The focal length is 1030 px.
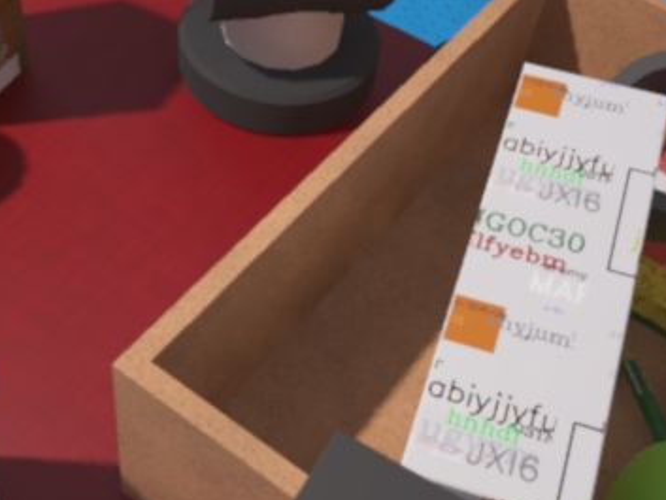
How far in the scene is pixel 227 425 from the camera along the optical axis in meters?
0.410

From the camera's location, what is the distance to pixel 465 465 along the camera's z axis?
1.258 feet

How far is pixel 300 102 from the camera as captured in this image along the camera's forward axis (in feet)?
2.152

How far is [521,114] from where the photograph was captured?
1.543 ft

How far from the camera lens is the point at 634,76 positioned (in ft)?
1.819

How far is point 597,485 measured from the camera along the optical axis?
545mm

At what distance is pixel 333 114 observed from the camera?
2.218 feet
